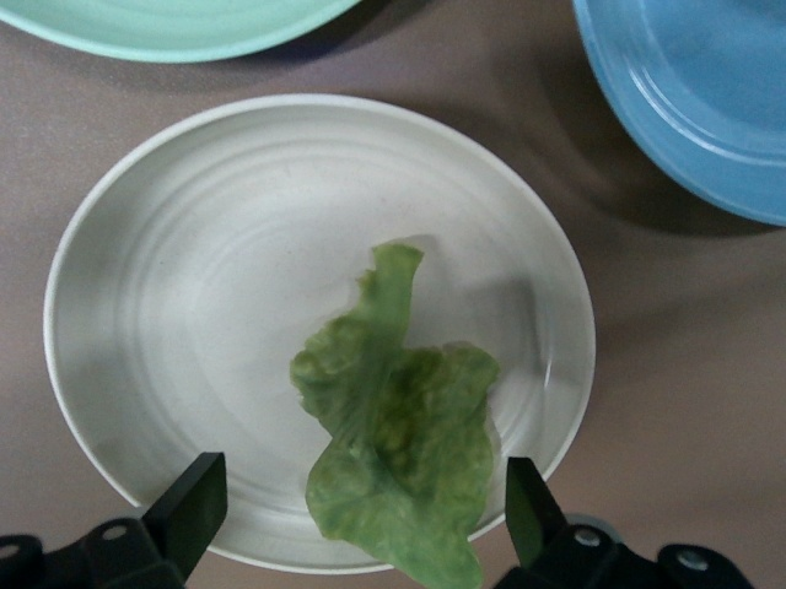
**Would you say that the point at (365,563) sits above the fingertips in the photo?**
no

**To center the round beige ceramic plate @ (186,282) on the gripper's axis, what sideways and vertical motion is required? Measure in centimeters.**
7.0 cm left; 6.7 cm up

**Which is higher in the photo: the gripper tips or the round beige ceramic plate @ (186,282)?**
the round beige ceramic plate @ (186,282)

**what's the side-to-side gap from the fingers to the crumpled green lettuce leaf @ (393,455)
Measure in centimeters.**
0.9 cm right

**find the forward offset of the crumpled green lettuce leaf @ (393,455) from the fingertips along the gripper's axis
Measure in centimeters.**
around 0.9 cm

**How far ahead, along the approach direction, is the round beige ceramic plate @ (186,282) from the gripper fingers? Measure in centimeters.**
around 2.2 cm

